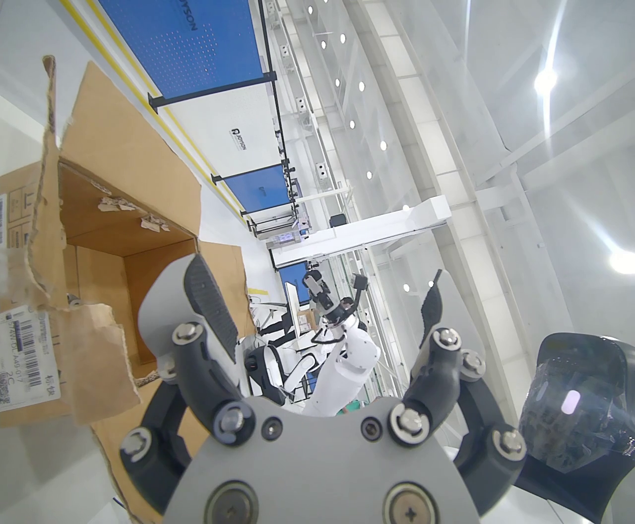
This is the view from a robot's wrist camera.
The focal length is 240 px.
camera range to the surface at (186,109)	2.21 metres
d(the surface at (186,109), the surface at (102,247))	2.49 metres
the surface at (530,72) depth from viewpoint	3.27 metres
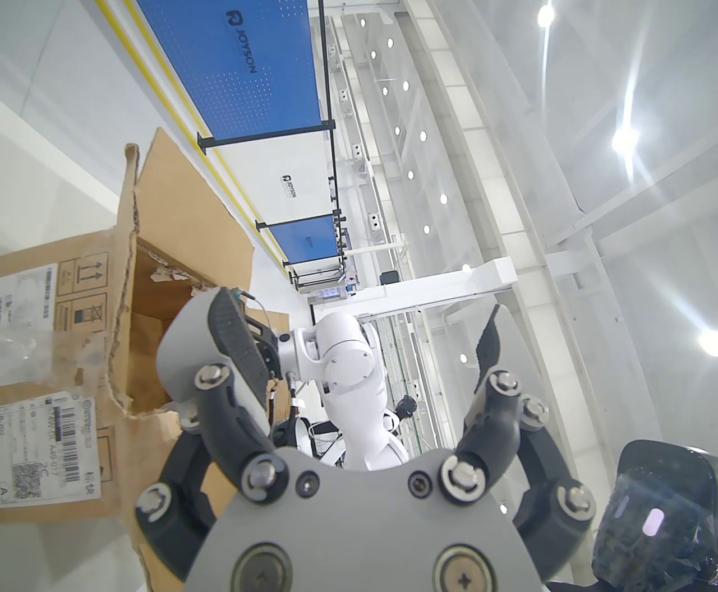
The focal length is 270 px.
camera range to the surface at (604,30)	3.06 metres
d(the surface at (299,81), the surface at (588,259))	4.90 metres
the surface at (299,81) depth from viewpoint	1.90 metres
